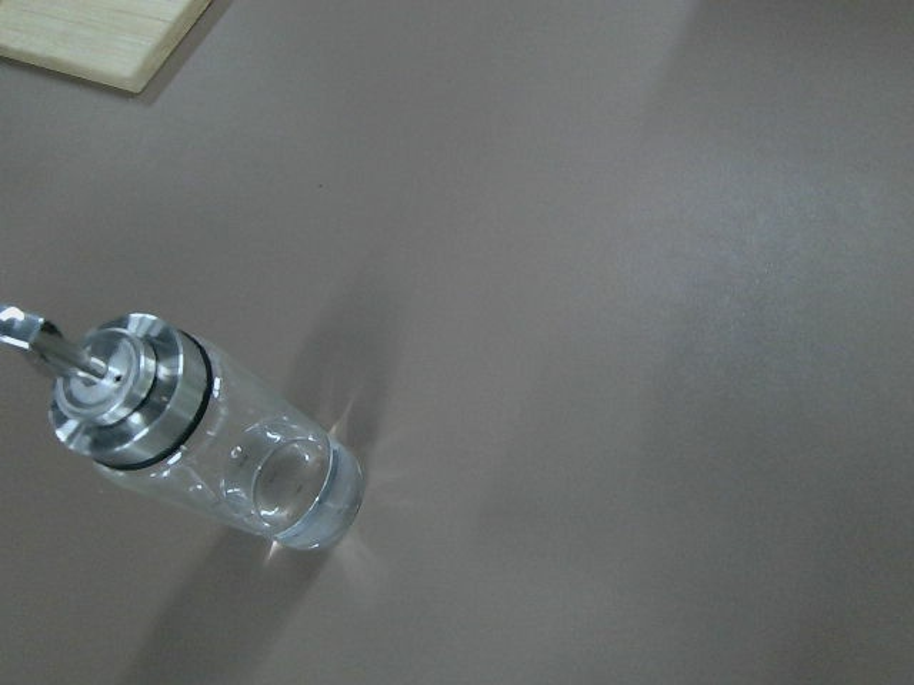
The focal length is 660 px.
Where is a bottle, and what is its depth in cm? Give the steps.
Pixel: (176, 424)
Endpoints: (137, 490), (210, 344)
Span in the image = sqrt((210 - 137)^2 + (490 - 344)^2) = 163 px
Real span ≈ 5.7 cm
Depth = focal length * real span / span in the image = 660 * 5.7 / 163 = 23.1 cm
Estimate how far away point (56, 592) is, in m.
0.374
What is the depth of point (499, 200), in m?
0.422
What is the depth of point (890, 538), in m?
0.302
